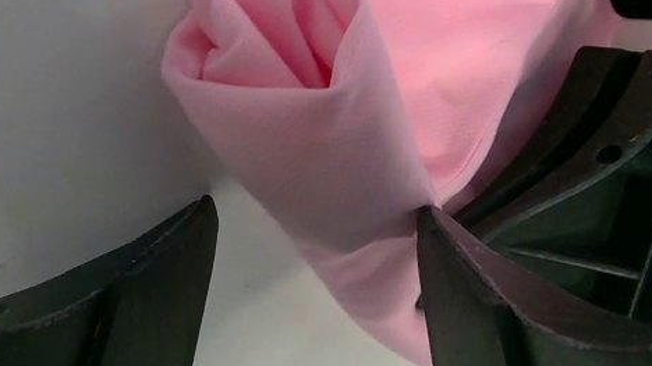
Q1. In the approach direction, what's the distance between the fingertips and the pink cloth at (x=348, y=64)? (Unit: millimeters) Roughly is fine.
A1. approximately 11 mm

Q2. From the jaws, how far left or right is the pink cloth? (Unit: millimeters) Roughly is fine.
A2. right by 9 mm

